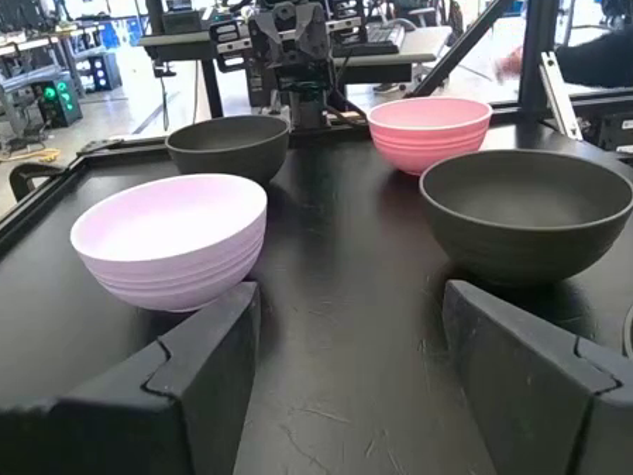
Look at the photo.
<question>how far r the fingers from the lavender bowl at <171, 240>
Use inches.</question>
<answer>13.3</answer>
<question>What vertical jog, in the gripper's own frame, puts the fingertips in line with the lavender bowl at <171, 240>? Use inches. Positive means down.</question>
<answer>3.9</answer>
